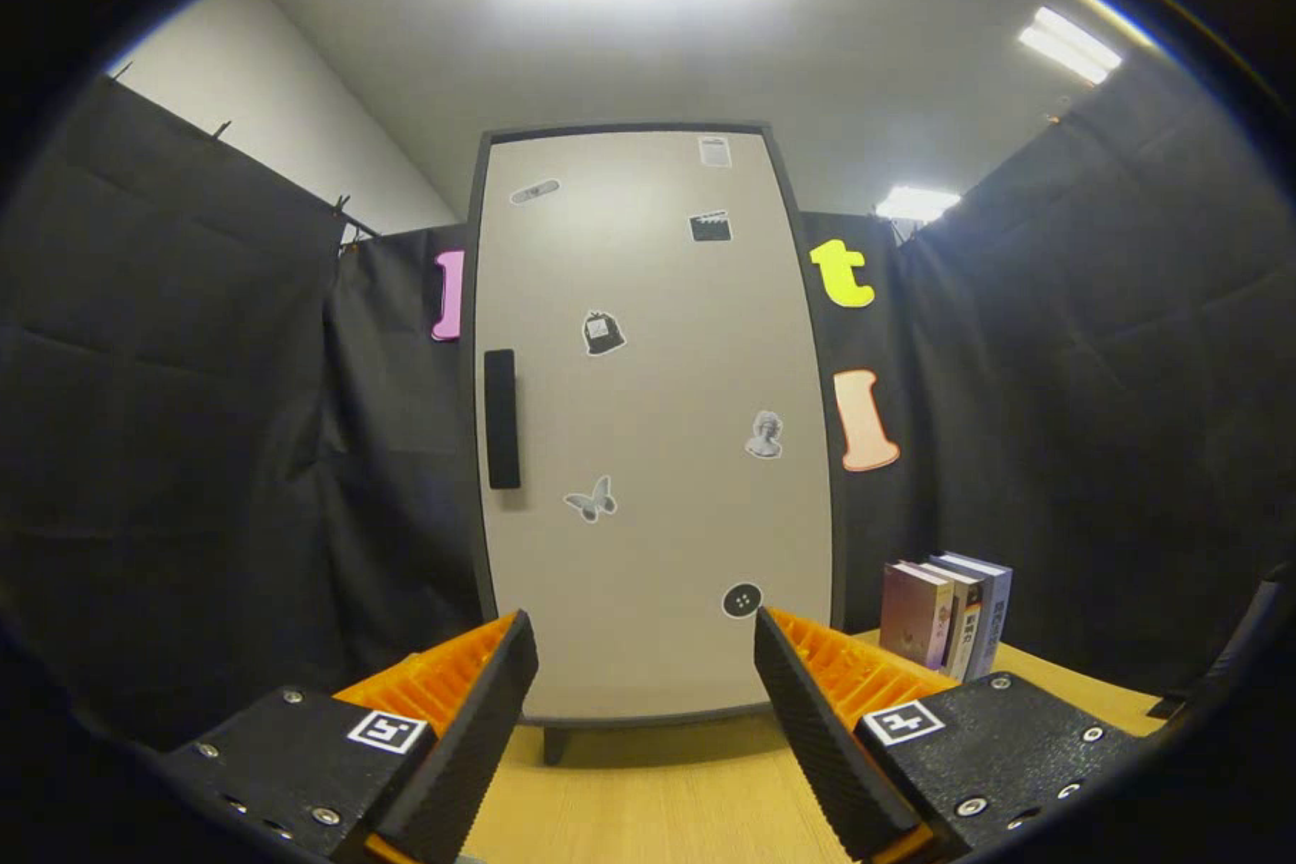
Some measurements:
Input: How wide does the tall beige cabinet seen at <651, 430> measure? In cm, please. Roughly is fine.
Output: 34 centimeters
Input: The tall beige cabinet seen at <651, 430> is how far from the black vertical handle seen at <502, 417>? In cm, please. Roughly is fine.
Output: 14 centimeters
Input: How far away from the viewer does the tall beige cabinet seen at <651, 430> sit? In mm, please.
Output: 434 millimeters
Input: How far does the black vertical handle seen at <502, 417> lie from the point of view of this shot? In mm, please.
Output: 406 millimeters
